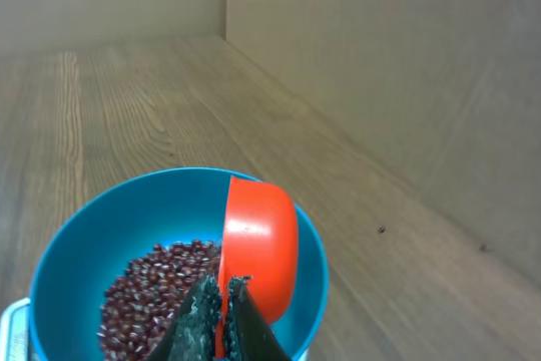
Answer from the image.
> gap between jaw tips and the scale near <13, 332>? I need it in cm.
23.3 centimetres.
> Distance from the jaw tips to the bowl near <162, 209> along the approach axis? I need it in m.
0.160 metres.
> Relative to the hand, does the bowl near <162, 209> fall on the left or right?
Left.
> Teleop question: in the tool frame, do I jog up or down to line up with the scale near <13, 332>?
Down.
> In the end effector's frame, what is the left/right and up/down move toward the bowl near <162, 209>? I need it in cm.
5.4 centimetres to the left and 6.2 centimetres down.
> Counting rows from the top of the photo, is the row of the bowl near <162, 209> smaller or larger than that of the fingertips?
Smaller.
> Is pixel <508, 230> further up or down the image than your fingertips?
Up.
